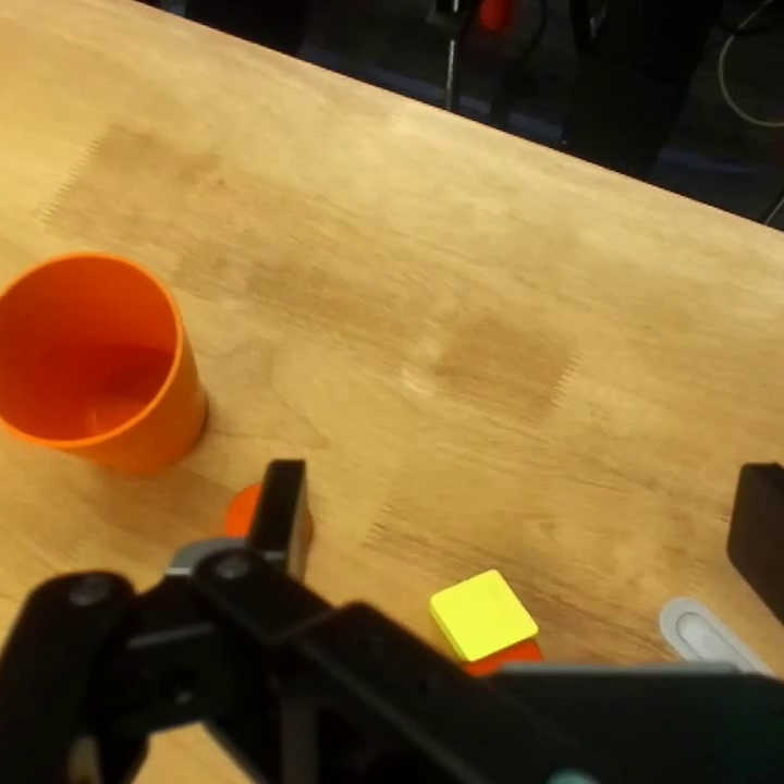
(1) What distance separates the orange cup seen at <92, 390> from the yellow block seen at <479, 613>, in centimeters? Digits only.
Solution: 20.0
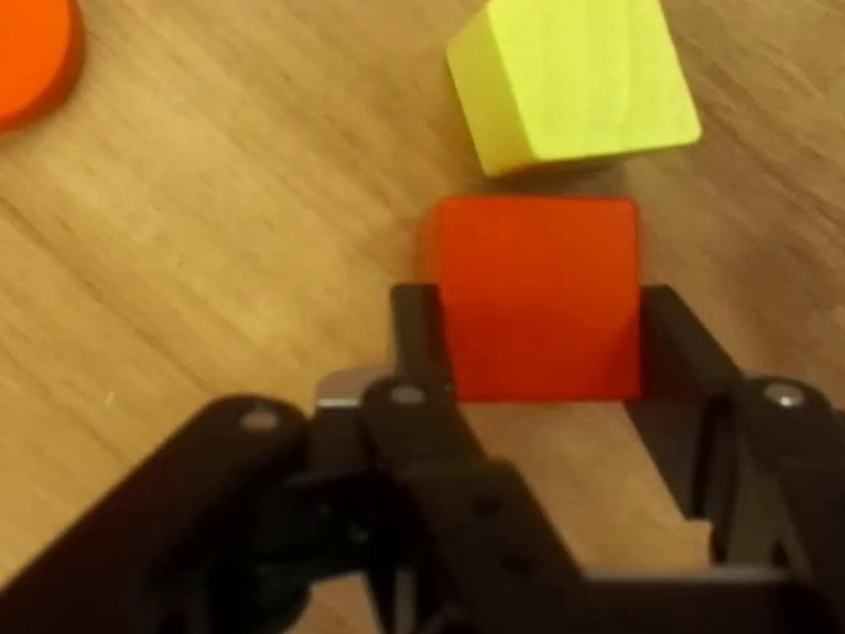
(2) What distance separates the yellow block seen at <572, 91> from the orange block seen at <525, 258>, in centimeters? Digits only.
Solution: 2.8
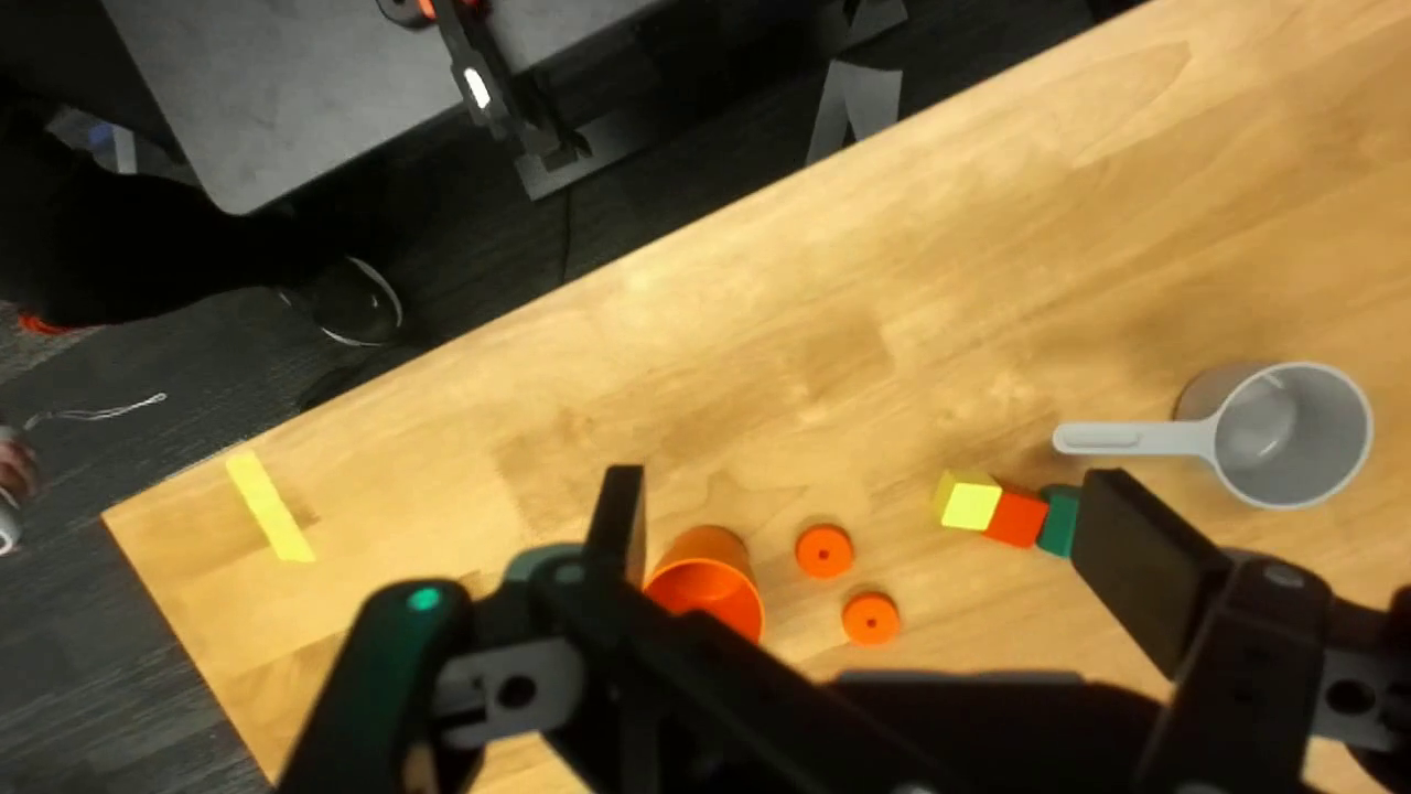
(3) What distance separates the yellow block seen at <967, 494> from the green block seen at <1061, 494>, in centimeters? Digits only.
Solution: 6.0
